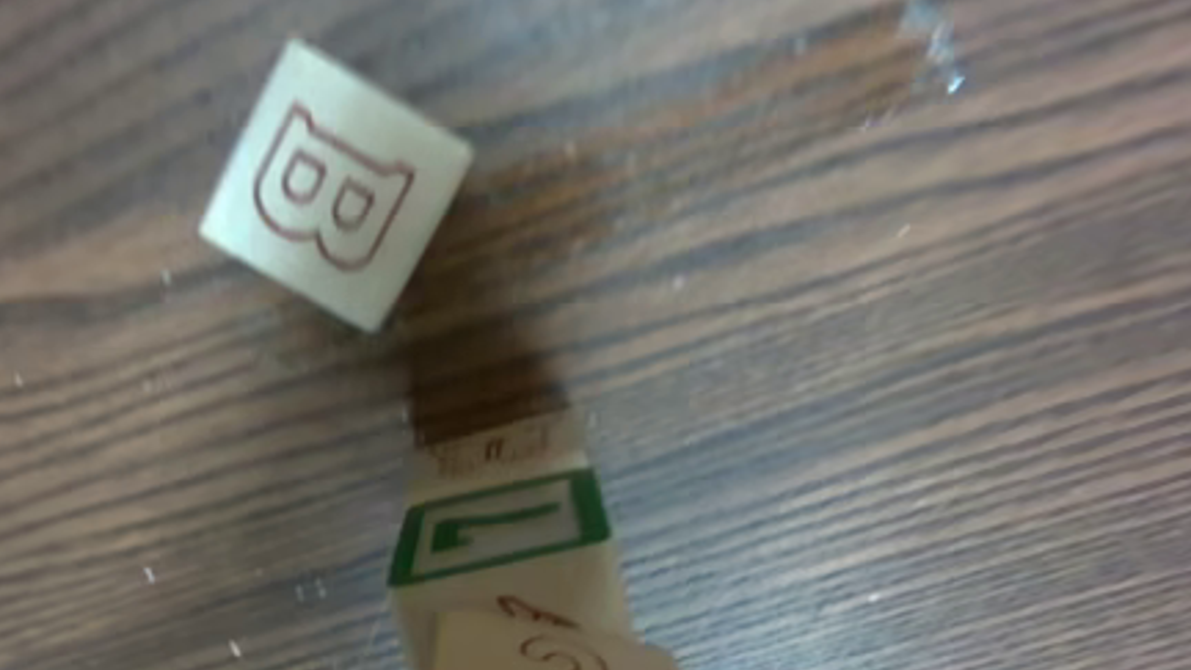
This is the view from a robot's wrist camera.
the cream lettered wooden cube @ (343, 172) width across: 0.03 meters
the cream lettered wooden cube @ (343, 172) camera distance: 0.12 meters
